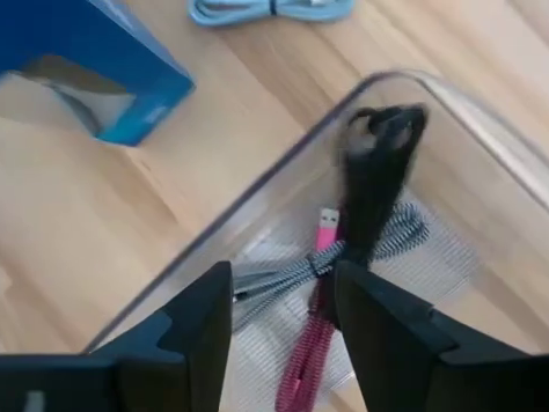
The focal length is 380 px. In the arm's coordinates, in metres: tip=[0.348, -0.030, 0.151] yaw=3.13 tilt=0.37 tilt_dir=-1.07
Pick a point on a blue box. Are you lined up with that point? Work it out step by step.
Blue box: at (74, 46)
Going straight down, the gripper lands at: (312, 228)
Offset right in the picture ≈ -0.092 m
Offset up in the picture ≈ 0.084 m
Picture right, in the arm's axes = (cos(yaw), sin(yaw)) = (cos(3.13), sin(3.13)) = (-1.000, 0.012)
Picture up, in the arm's axes = (-sin(yaw), cos(yaw)) = (-0.012, -1.000)
Move = offset right × picture right + offset up × picture up = -0.092 × (-1.000, 0.012) + 0.084 × (-0.012, -1.000) = (0.091, -0.085) m
Target = tip + move = (0.348, -0.030) + (0.091, -0.085) = (0.439, -0.115) m
Length of the move = √(0.091² + (-0.085)²) = 0.125 m
Lined up (within 0.02 m)? 0.125 ≥ 0.02, so no
